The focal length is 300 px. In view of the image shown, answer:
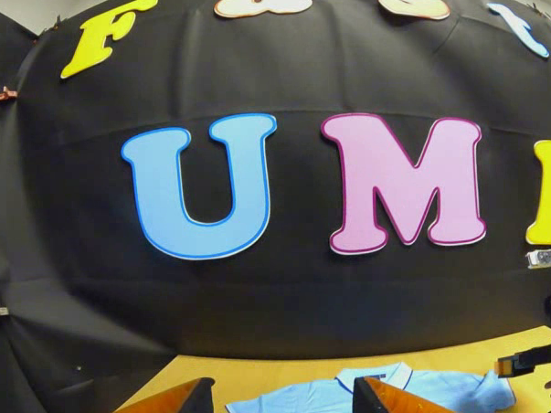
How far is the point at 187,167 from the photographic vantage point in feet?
1.854

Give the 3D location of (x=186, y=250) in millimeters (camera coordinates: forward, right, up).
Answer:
(572, -182, -99)

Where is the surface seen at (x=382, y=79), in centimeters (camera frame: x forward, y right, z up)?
(55.1, 22.4, 32.0)

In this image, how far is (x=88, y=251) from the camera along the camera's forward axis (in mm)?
584

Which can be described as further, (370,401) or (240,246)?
(240,246)

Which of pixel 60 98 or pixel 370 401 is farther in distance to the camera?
pixel 60 98

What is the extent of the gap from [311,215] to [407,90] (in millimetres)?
378

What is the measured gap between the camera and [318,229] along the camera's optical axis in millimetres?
560

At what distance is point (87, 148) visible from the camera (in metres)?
0.581

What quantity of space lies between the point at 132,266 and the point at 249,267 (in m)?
0.270

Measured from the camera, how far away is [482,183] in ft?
1.702

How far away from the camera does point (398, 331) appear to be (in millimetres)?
563

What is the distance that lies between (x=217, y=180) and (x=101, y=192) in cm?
27.6

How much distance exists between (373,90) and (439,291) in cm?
50.8

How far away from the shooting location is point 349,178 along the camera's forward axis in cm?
54.4

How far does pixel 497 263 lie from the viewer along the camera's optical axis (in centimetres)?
52.2

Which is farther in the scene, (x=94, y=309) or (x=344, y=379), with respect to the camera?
(x=94, y=309)

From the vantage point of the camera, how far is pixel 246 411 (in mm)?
411

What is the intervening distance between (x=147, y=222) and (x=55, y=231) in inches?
11.11

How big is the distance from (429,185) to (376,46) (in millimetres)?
390

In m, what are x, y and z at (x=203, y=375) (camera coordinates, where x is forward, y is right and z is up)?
(0.553, -0.173, -0.437)
